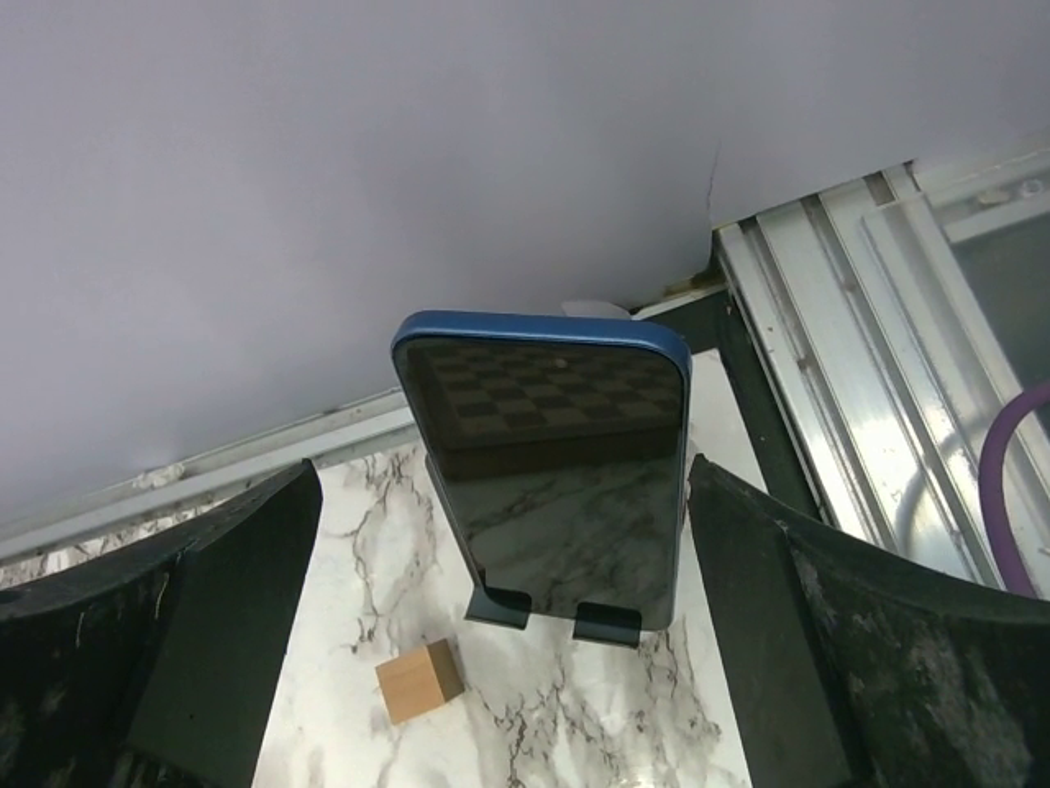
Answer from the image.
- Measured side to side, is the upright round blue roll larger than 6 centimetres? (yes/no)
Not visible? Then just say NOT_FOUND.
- NOT_FOUND
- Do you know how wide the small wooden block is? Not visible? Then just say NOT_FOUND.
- 3.2 centimetres
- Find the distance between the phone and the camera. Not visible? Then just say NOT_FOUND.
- 15.4 centimetres
